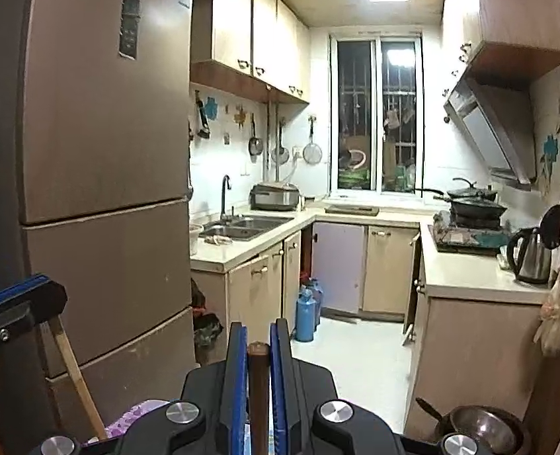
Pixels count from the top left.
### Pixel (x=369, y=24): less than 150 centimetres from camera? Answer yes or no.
No

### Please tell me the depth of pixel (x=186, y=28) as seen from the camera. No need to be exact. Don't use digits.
One hundred eight centimetres

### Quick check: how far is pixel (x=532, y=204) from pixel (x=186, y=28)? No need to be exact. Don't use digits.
One hundred sixty-seven centimetres

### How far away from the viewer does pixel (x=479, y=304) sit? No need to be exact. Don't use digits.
One hundred thirty-two centimetres

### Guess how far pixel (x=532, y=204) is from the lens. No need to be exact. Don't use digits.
One hundred sixty-nine centimetres

